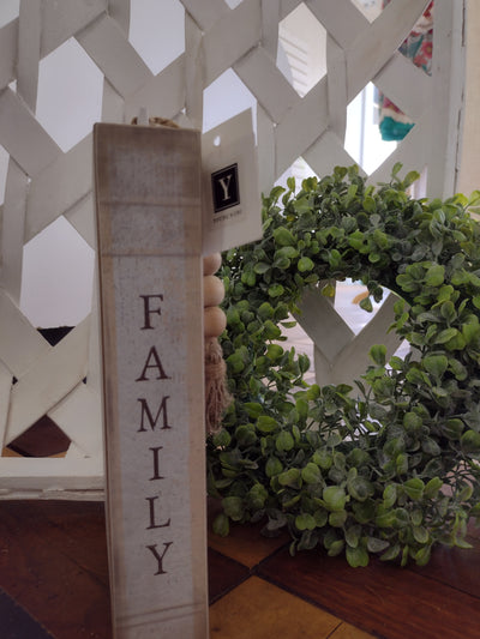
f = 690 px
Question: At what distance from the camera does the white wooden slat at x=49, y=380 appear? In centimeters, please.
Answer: 47.1 cm

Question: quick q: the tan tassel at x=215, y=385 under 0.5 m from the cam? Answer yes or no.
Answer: yes

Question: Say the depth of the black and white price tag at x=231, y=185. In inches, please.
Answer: 12.0 in

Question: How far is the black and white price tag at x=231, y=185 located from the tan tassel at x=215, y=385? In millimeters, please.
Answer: 102 mm

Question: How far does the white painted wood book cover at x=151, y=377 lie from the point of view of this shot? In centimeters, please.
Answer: 30.8 cm

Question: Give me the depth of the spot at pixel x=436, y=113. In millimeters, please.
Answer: 483 mm

